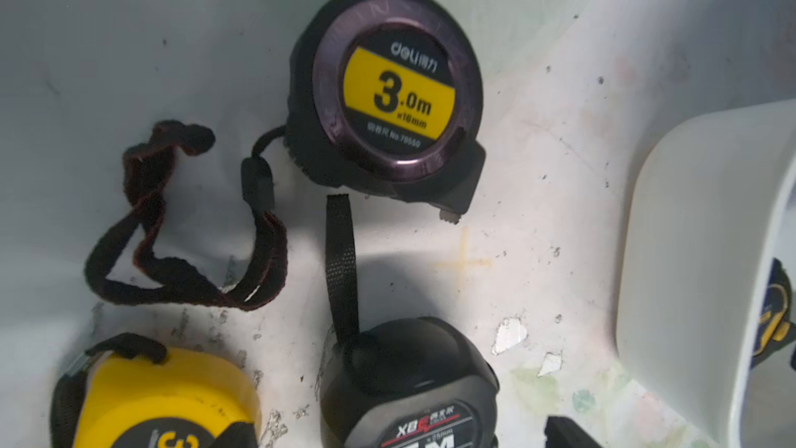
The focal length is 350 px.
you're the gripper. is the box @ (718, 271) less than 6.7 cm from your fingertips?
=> Nope
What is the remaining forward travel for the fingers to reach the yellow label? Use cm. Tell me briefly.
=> 4.1 cm ahead.
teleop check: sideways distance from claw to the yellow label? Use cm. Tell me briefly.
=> Maybe 0.3 cm left.
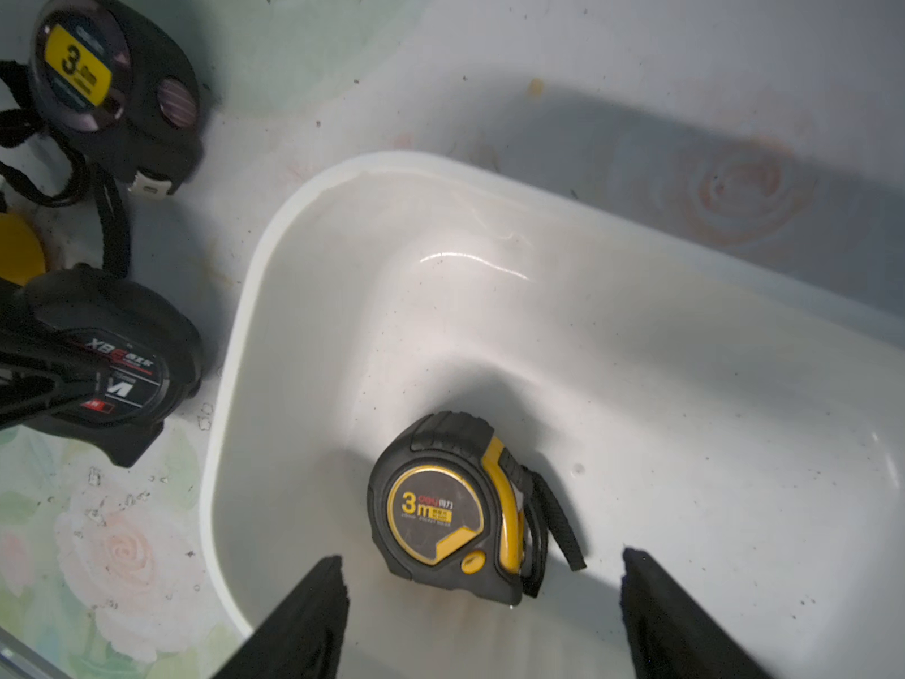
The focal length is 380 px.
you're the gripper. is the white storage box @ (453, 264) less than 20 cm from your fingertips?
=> Yep
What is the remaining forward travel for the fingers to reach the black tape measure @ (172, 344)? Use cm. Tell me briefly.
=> 9.0 cm ahead.
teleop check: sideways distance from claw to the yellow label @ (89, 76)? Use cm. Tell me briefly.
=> Maybe 15.2 cm left.
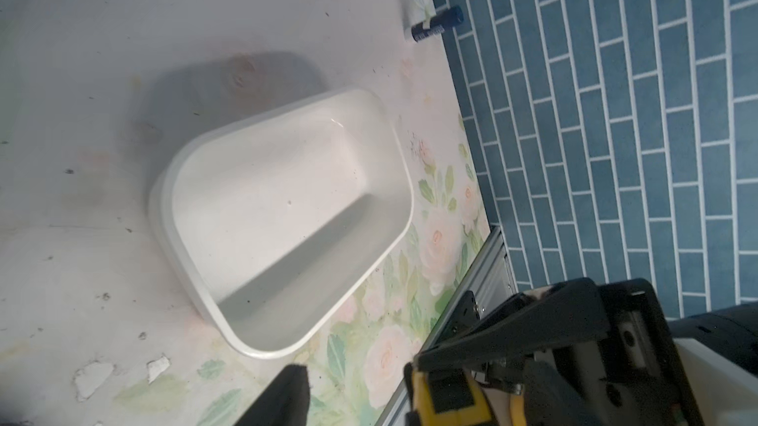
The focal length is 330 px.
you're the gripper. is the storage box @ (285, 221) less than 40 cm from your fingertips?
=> Yep
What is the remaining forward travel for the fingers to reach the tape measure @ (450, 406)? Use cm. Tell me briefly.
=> 1.9 cm ahead.
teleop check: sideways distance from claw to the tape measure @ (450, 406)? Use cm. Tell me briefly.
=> Maybe 1.4 cm right.
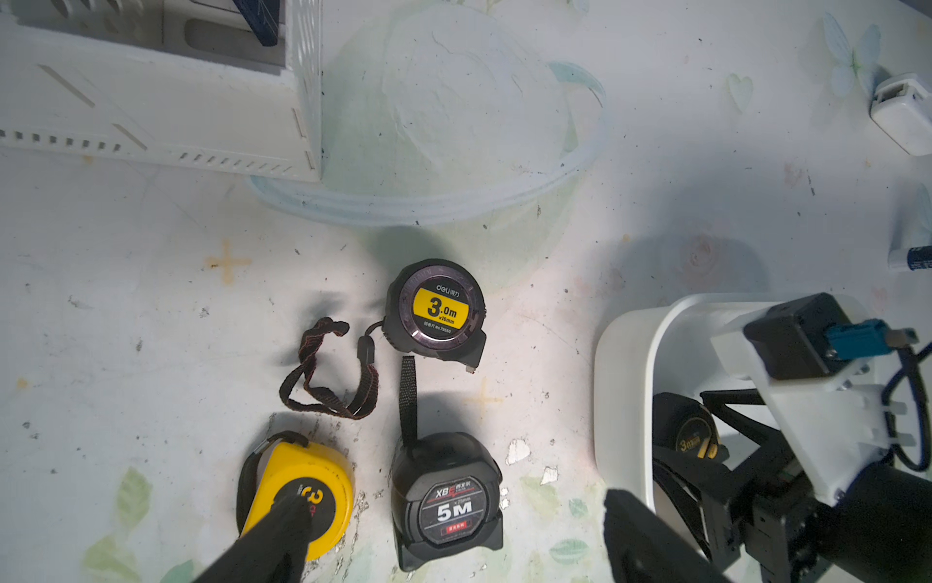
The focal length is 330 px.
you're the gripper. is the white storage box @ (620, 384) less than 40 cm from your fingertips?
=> Yep
